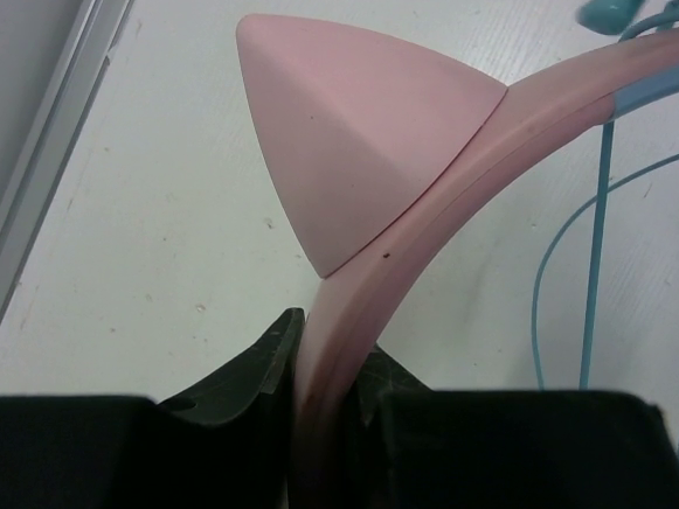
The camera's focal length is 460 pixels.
Which sits further from the lens, pixel (587,259) or pixel (1,232)?
=> Pixel (1,232)
Okay, pixel (624,357) versus pixel (285,362): which one's closer to the camera?
=> Pixel (285,362)
For this image, determine the depth of pixel (275,384). Report lengths in centimetres. Roughly is fine.
=> Approximately 9 centimeters
I'd like to know which is nearer the camera: pixel (134,95) or pixel (674,395).
=> Pixel (674,395)
Estimate the true distance between pixel (1,232) and pixel (587,259). Report lengths in centimetres. Roughly is fine.
=> Approximately 49 centimeters
How far would I have to move to get from pixel (275,384) to pixel (674,395) in a straight line, in centimetres? Roughly is fine.
=> Approximately 36 centimeters
